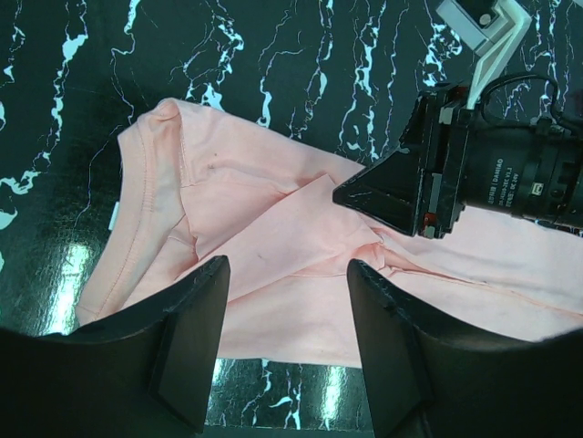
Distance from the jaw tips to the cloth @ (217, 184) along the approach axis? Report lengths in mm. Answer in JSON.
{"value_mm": 155}
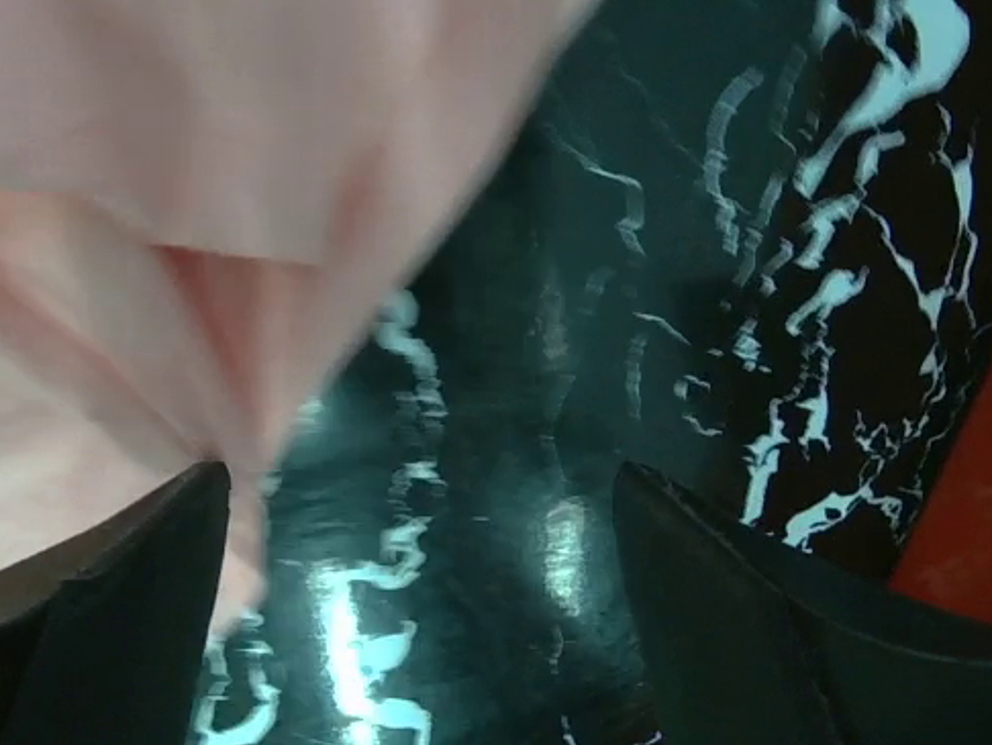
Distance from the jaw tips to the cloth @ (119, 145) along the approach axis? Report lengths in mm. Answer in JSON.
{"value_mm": 41}
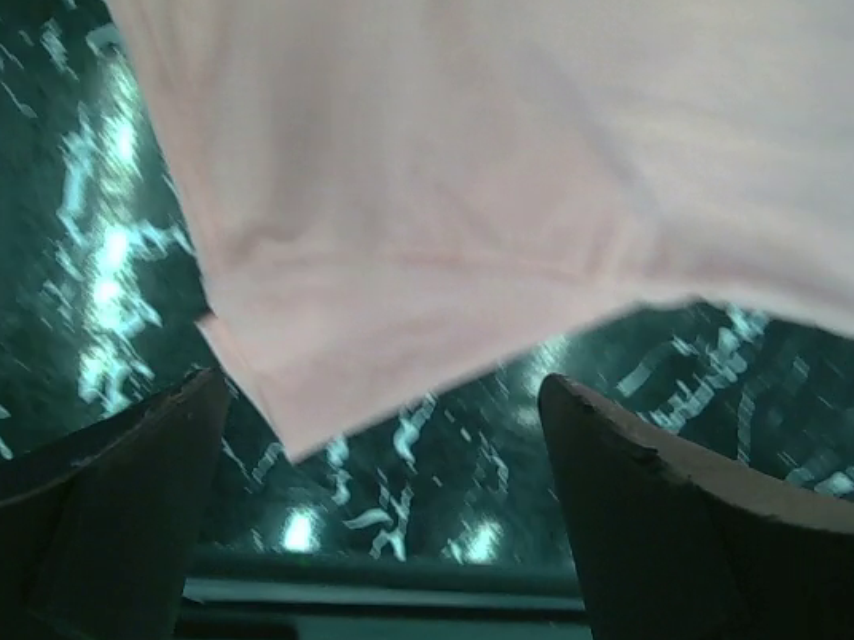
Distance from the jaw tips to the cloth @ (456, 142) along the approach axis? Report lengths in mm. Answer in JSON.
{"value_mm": 136}
